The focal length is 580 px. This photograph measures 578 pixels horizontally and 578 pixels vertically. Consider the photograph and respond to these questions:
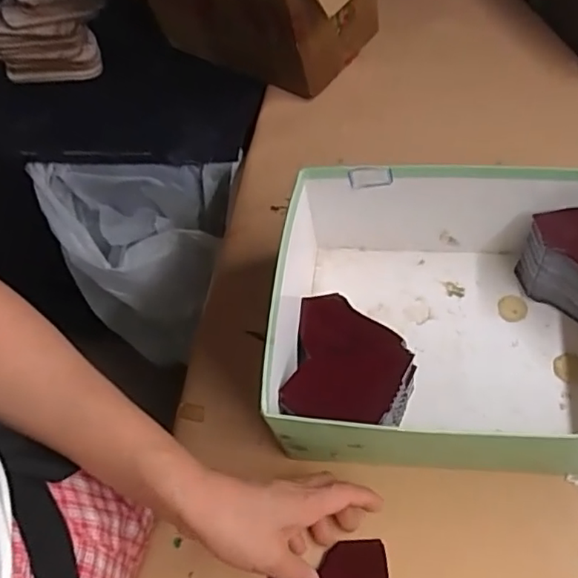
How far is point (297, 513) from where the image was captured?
389mm

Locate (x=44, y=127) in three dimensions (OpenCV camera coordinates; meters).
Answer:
(-0.335, -0.229, 0.862)

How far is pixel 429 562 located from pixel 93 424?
270 mm

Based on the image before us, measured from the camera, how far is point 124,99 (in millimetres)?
836

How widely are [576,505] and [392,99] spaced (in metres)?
0.550

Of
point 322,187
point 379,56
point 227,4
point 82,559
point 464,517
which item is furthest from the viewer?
point 379,56

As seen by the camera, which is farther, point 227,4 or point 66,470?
point 227,4

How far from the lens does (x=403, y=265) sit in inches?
22.77

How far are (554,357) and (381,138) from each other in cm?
39.9

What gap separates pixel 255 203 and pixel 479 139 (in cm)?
31.9

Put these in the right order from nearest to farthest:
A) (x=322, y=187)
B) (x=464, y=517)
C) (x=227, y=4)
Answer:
(x=464, y=517) → (x=322, y=187) → (x=227, y=4)

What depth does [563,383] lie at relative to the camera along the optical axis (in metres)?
0.486

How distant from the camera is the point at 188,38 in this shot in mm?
754

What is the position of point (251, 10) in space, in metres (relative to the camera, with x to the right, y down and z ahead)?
(-0.036, -0.308, 0.643)

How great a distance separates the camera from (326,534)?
0.457 meters

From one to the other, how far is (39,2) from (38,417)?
656 mm

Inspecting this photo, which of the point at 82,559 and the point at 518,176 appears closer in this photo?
the point at 82,559

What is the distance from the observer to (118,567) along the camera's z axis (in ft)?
1.350

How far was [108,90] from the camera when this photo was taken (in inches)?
33.22

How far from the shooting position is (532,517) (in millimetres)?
438

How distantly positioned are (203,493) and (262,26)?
20.00 inches

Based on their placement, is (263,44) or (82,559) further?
(263,44)

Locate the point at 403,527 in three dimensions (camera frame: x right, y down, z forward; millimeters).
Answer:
(94, 190, 452)
